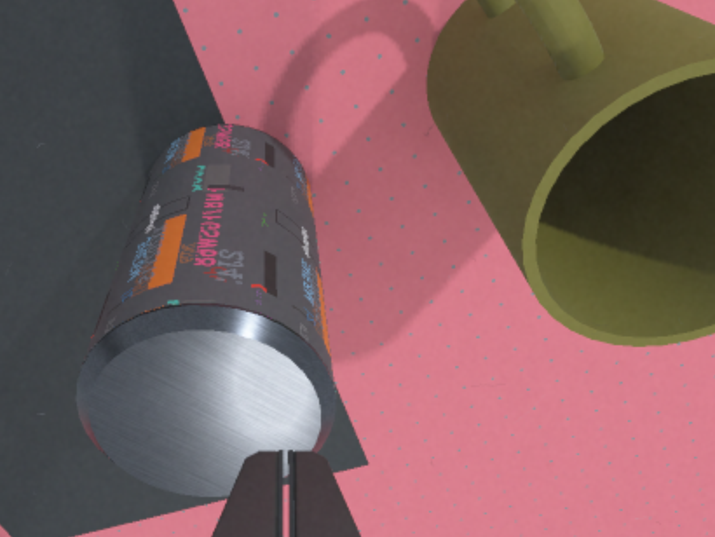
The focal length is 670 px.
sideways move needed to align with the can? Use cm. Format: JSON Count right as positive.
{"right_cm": -1.6}
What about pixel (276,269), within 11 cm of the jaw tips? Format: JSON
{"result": true}
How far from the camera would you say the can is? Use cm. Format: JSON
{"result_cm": 15.2}
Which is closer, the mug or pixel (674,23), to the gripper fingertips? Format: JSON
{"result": "mug"}
